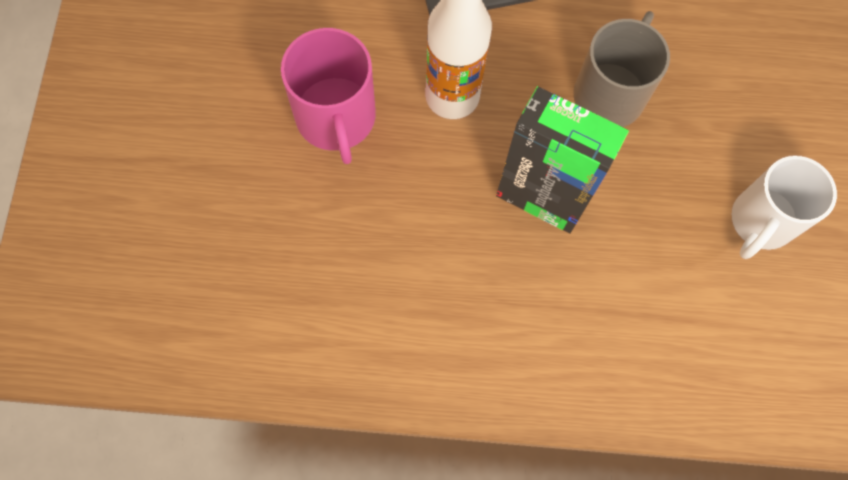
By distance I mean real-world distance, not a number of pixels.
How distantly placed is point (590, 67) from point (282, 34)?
34.6 centimetres

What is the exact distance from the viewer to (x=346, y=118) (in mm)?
816

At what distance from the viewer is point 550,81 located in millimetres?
911

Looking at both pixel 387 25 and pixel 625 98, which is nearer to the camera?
pixel 625 98

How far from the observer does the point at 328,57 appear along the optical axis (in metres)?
0.860

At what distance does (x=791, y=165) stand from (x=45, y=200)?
0.762 metres

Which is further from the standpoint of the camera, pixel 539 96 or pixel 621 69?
pixel 621 69

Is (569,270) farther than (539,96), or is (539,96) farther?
(569,270)

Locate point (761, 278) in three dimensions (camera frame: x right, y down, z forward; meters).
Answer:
(0.348, 0.040, 0.845)

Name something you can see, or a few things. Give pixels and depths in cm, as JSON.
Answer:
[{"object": "box", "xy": [558, 159], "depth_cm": 72.0}]

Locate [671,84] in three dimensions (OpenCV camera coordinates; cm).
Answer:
(27.6, -17.3, 91.2)

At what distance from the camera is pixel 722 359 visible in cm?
81.9

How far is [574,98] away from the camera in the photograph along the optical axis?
90.2cm

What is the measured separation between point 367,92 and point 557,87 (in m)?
0.229

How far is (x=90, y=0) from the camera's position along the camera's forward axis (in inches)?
36.71

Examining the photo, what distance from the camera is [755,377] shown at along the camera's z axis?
2.671 feet

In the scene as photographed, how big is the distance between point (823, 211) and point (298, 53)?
0.539 m

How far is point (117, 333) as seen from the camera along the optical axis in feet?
2.679
